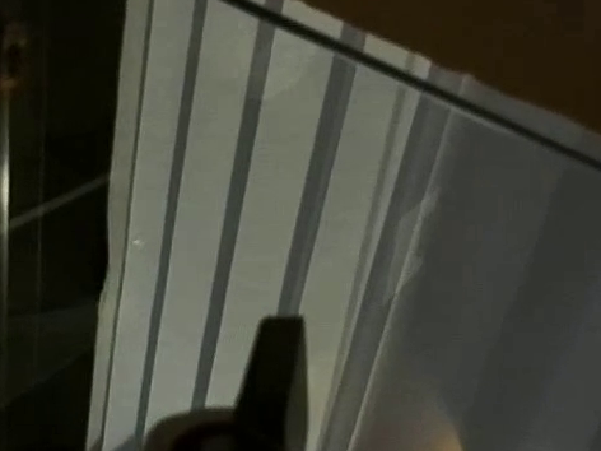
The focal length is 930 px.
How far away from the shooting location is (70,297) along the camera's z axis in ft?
1.557

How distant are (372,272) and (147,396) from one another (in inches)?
7.09

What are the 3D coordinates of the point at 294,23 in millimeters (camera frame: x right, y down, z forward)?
(-2, -77, 359)

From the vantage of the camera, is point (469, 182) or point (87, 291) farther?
point (87, 291)

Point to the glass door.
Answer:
(176, 193)

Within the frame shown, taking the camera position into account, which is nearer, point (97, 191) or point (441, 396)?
point (441, 396)

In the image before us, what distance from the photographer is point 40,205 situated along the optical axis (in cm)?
43.3

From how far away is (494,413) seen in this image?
1.234 feet

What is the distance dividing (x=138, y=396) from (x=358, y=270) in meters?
0.180

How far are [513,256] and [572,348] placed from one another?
4.1 centimetres

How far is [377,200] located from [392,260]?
0.026m

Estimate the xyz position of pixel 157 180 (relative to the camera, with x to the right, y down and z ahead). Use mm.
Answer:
(-65, -21, 437)

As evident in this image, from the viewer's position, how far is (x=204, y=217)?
431mm

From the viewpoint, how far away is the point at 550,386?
1.158ft

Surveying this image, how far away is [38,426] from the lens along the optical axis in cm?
50.0

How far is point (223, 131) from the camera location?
1.317ft

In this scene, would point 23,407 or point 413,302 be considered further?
point 23,407

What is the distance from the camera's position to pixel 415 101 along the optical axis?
33.8cm
